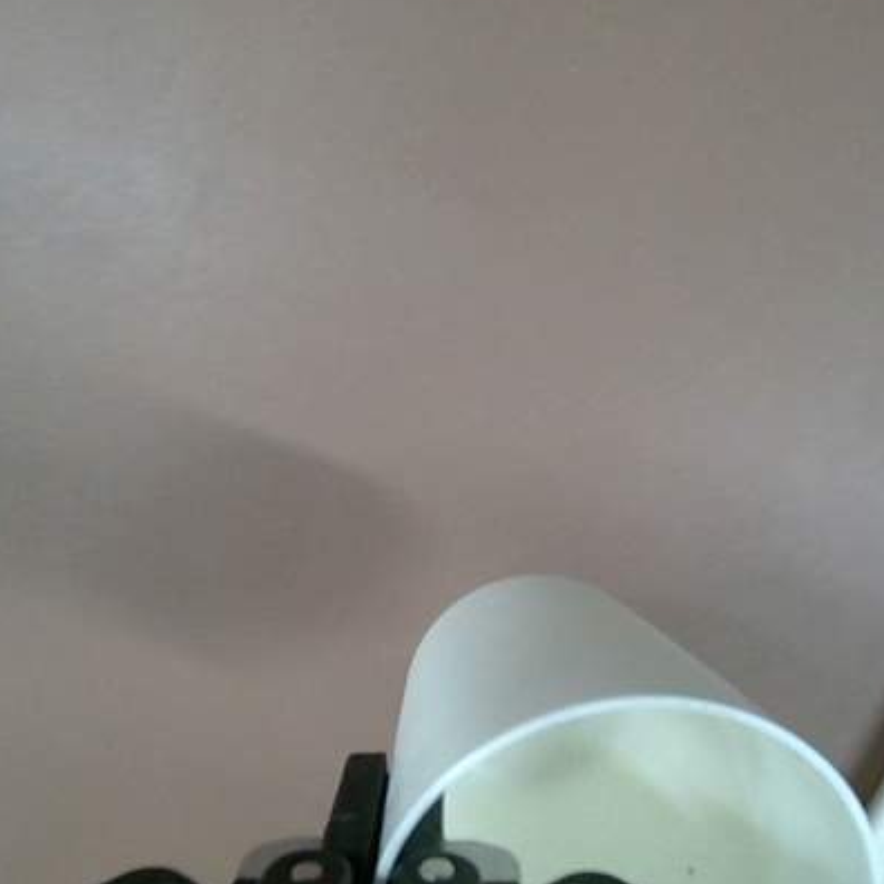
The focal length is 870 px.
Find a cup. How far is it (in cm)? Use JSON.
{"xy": [581, 746], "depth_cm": 21.1}
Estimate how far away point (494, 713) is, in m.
0.127
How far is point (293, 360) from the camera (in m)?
0.284
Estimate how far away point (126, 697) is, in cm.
29.9
